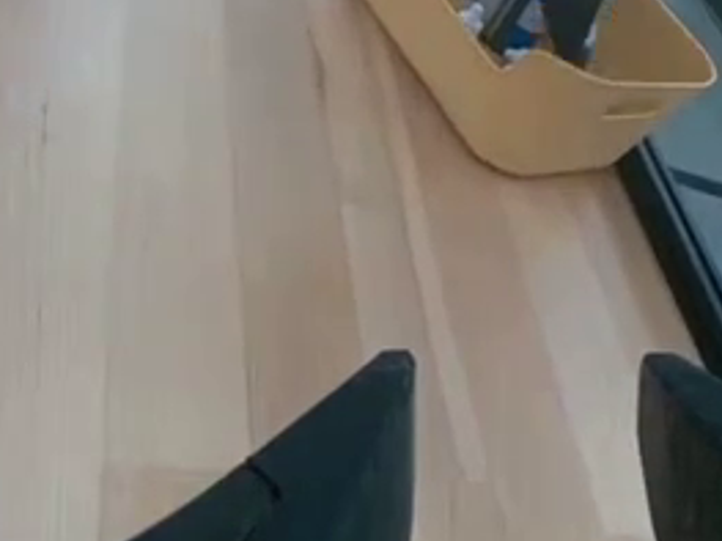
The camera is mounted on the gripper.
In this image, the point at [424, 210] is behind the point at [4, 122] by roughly 76mm.
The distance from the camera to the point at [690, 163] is 2516mm.
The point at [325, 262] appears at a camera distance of 368mm.
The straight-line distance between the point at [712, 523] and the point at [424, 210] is 340mm.
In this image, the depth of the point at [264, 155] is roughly 393mm.
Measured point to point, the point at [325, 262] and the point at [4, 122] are 131mm apart.
